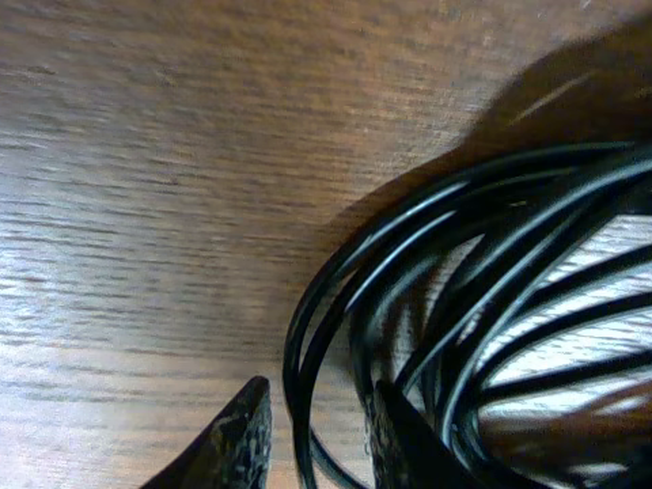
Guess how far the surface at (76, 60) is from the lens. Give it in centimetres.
Somewhere near 6.7 cm.
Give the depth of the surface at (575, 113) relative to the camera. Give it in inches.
Looks like 2.8 in.
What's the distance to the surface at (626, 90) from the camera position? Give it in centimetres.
Maybe 6.8 cm.
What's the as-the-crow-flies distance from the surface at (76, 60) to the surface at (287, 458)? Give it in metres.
Best guess: 0.103 m.
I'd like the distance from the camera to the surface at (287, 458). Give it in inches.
The depth is 4.6 in.
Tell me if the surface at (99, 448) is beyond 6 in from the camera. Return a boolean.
false
